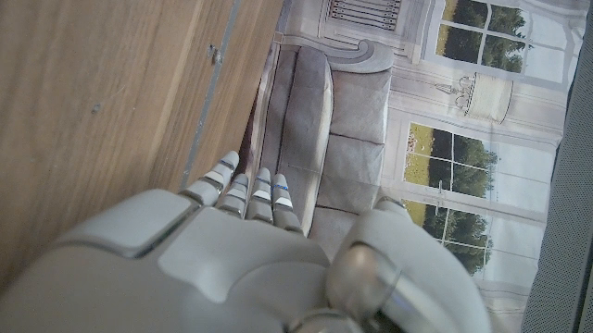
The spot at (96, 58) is 0 centimeters above the tabletop.
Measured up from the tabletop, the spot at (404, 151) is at 40 centimeters.
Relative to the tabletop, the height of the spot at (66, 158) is 0 centimeters.
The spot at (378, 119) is 32 centimeters above the tabletop.
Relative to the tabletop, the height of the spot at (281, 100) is 7 centimeters.
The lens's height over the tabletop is 13 centimeters.
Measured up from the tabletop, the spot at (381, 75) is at 30 centimeters.
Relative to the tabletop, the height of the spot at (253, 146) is 3 centimeters.
